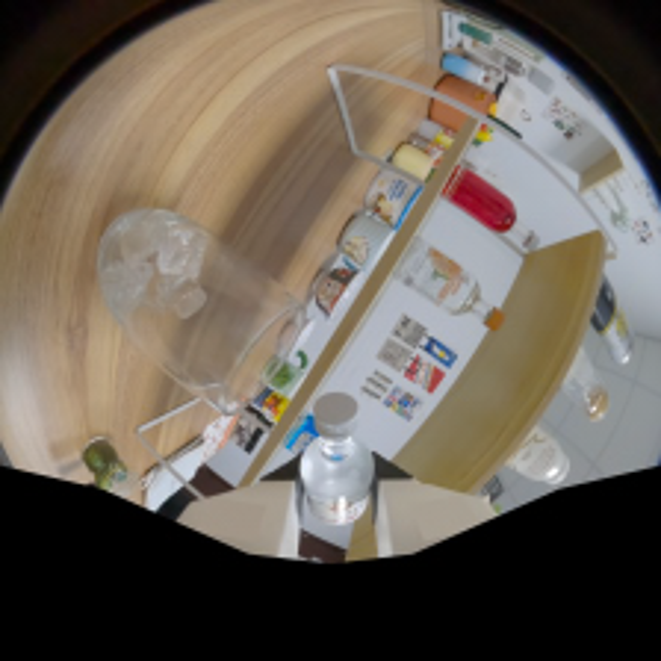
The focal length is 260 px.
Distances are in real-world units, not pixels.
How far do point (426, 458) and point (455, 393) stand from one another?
0.324 ft

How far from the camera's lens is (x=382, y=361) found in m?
2.008

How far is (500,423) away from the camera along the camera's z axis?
18.7cm

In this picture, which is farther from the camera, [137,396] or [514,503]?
[514,503]

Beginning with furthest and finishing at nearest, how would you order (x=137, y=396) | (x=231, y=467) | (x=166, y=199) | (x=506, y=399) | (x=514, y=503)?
(x=231, y=467) → (x=514, y=503) → (x=137, y=396) → (x=506, y=399) → (x=166, y=199)

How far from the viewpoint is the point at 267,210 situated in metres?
0.265

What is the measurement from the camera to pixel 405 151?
0.483m

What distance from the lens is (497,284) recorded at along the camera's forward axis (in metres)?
1.759

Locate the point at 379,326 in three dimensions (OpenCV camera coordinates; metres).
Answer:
(0.378, -0.049, 1.984)

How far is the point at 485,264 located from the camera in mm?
1763

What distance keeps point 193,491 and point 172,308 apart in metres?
0.253

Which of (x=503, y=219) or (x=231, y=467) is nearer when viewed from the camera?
(x=503, y=219)

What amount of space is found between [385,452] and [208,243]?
235.1 centimetres

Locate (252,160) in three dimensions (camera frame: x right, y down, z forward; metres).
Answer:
(-0.071, -0.156, 0.188)

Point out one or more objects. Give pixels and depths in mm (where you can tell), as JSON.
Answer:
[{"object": "two-tier shelf", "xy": [503, 355], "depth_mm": 250}, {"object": "bottle", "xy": [337, 476], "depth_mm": 100}, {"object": "glass", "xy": [184, 302]}, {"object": "red container", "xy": [482, 199], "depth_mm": 161}, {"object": "wooden table", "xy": [193, 163], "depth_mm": 136}]

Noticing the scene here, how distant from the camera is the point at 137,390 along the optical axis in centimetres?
21.7

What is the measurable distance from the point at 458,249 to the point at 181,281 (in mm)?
2118

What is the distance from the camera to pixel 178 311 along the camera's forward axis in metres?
0.085
